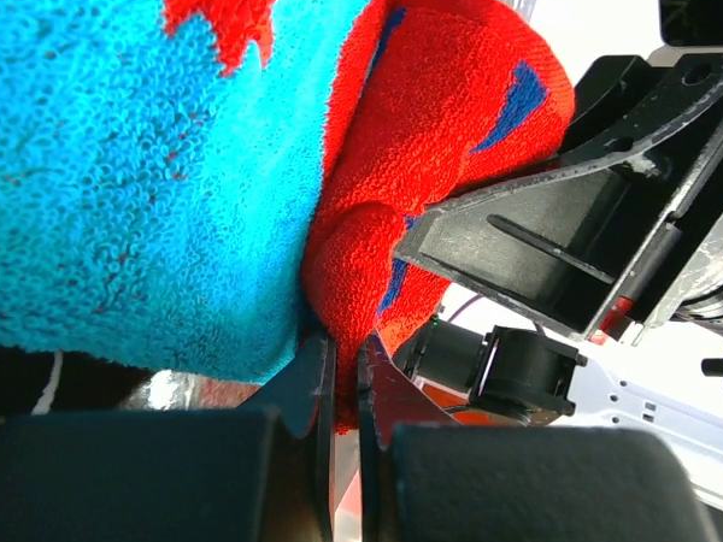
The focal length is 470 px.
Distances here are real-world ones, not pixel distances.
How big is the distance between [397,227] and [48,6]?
0.303ft

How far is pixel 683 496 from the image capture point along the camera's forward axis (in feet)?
0.101

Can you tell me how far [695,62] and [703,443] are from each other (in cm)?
37.3

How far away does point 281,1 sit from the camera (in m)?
0.089

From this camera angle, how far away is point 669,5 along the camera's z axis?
19.0 centimetres

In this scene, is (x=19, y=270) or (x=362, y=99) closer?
(x=19, y=270)

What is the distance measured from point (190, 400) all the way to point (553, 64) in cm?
13.8

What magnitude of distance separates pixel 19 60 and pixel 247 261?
6.1 cm

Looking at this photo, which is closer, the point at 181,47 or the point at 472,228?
the point at 181,47

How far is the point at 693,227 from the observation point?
0.160 metres

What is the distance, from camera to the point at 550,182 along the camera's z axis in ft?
0.504

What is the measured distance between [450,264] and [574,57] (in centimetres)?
61.9

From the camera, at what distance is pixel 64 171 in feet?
0.197

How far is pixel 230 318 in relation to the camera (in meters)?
0.108

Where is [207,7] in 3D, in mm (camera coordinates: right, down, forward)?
(-24, -41, 72)

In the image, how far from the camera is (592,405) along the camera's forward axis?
16.10 inches

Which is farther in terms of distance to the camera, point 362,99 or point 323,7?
point 362,99

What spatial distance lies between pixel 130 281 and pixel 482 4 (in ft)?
0.386

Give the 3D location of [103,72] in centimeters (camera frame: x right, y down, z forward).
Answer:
(-3.4, -2.6, 6.2)

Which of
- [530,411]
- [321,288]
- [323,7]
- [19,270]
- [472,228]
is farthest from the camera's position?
[530,411]

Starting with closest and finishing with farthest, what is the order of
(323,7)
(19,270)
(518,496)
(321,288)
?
(518,496), (19,270), (323,7), (321,288)

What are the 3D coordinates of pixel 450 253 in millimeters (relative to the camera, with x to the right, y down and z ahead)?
(29, -6, 155)

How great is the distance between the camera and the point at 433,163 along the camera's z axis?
131 mm
